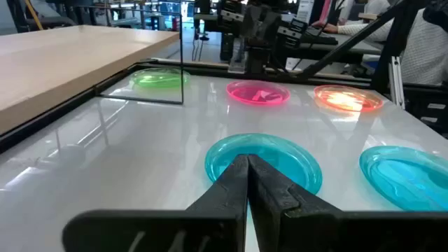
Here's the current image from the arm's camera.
Prompt: Distance the end effector must still advance to draw even with the blue plate at (281,152)? Tell me briefly.
Response: Around 21.0 cm forward.

Prompt: The wooden board at (57,60) — left of the gripper or not?
Response: Yes.

Prompt: Before grasping the blue plate at (281,152), does the gripper need to go left?
Response: No.

Prompt: What vertical jog, in the gripper frame, puts the fingertips in line with the wooden board at (57,60)? Tell me briefly.
Response: About 4.3 cm up.

Prompt: would 30 cm of forward travel leave the gripper short of the wooden board at (57,60)
Response: No.

